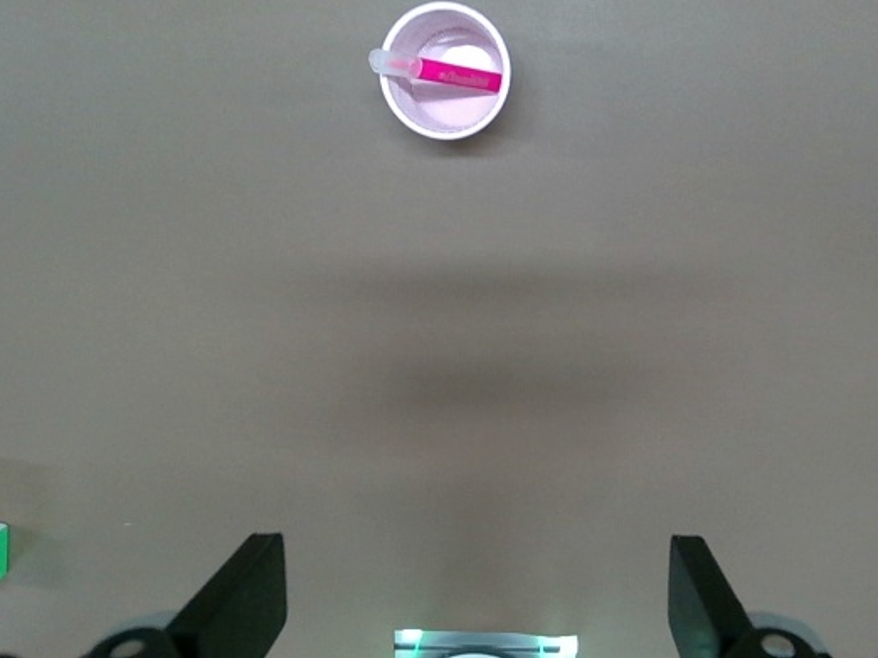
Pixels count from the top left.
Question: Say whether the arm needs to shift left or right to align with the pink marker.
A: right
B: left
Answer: B: left

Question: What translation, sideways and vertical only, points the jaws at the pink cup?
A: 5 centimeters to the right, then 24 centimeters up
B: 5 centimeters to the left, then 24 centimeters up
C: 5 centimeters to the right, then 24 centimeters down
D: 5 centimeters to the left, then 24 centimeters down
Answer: B: 5 centimeters to the left, then 24 centimeters up

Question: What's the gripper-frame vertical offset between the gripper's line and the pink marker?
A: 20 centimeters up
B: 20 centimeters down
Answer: A: 20 centimeters up

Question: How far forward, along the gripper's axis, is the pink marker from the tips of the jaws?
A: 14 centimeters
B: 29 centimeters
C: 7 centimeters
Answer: B: 29 centimeters

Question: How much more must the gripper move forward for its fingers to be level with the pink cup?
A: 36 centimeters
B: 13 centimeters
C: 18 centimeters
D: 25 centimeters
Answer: A: 36 centimeters

